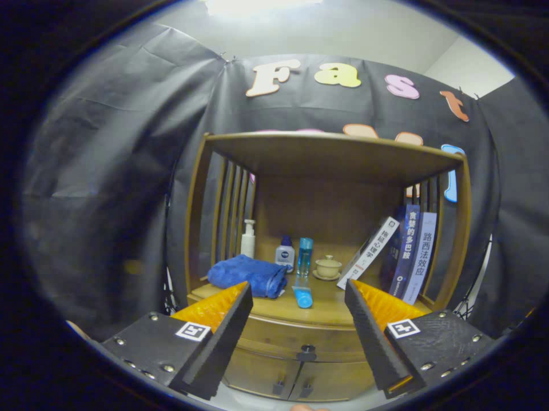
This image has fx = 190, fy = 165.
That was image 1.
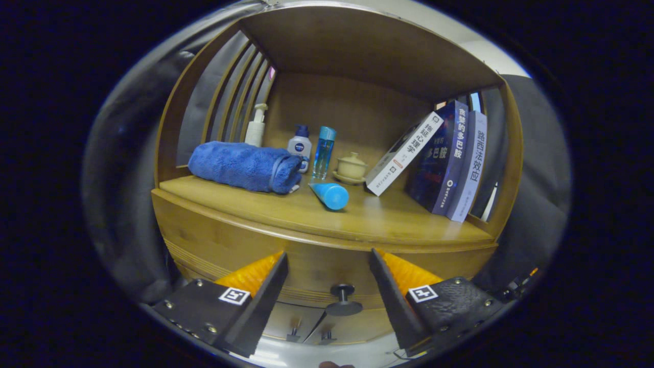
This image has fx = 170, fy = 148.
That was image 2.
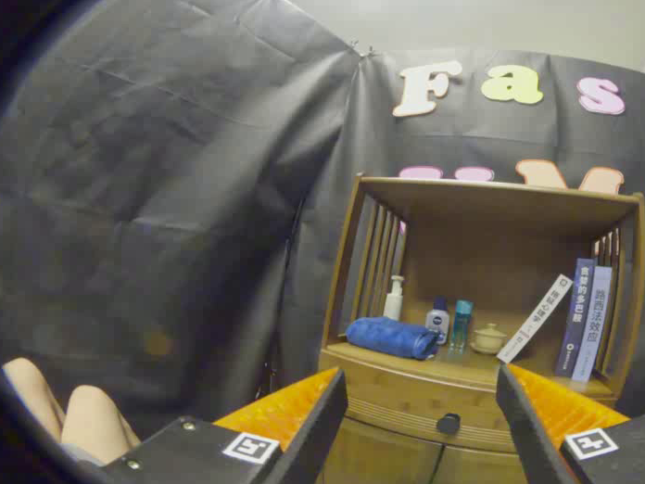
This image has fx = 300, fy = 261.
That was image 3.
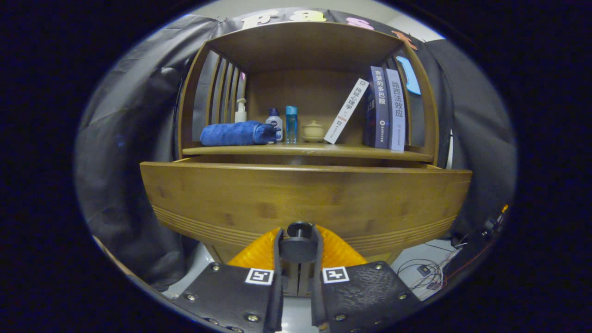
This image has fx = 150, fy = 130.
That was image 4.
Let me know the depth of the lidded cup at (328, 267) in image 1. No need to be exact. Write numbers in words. Forty-eight centimetres.
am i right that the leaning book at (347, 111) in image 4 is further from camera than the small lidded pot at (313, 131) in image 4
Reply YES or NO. NO.
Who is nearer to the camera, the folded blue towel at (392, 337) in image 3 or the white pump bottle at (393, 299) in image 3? The folded blue towel.
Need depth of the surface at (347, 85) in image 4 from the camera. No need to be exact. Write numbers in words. Forty-nine centimetres.
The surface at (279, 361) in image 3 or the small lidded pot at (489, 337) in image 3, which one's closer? The small lidded pot at (489, 337) in image 3.
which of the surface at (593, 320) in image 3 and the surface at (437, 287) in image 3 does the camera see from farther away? The surface at (437, 287) in image 3.
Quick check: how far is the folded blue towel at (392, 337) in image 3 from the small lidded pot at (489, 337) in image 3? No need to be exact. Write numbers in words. Twenty-five centimetres.
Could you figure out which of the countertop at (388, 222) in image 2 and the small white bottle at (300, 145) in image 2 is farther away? The small white bottle.
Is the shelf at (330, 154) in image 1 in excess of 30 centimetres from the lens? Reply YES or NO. YES.
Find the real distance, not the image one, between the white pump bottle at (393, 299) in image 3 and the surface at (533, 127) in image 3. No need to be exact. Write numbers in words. Seventy-eight centimetres.
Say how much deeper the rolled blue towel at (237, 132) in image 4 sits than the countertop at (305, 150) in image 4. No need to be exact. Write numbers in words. Six centimetres.
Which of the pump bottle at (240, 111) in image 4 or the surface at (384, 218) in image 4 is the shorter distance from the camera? The surface at (384, 218) in image 4.
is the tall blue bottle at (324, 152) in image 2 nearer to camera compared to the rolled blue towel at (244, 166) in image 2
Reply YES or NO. NO.
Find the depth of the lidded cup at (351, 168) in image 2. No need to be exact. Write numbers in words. Thirty-seven centimetres.
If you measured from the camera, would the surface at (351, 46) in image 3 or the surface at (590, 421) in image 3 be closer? The surface at (590, 421) in image 3.
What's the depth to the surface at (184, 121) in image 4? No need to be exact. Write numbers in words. Twenty-five centimetres.
